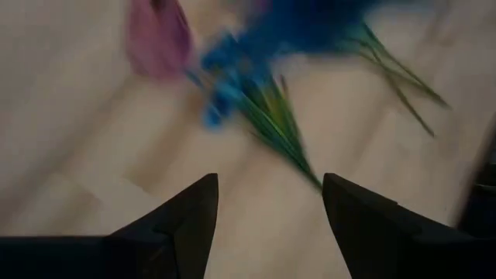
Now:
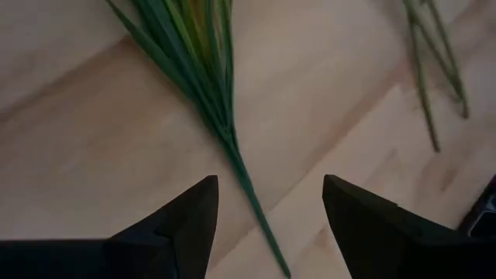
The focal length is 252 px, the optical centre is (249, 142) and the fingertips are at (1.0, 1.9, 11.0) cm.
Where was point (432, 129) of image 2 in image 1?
[423, 123]
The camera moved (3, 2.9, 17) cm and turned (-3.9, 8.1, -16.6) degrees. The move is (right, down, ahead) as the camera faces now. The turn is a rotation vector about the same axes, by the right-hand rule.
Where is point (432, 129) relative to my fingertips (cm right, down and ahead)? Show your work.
In image 1: (423, 123)
Lens distortion: small
Without the rotation = (423, 123) rotated by (3.9, -8.1, 16.6) degrees = (376, 150)
Disparity in x = 376 - 432 = -56 px
Pixels from centre = 376 - 249 = 127 px
Depth = (focal length * move right - pixels from centre * move ahead) / disparity = (252 * 3 - 127 * 17) / (-56) = (756 - 2159) / (-56) = -1403 / (-56) = 25.1 cm
Right of the camera: about 18.5 cm
Down from the camera: about -1.2 cm
From the fingertips = (right, down, depth) - fingertips = (18.5, -1.2, 25.1) - (1.0, 1.9, 11.0) = (17.5, -3.1, 14.1) cm
Is that point where the fingertips would close? no
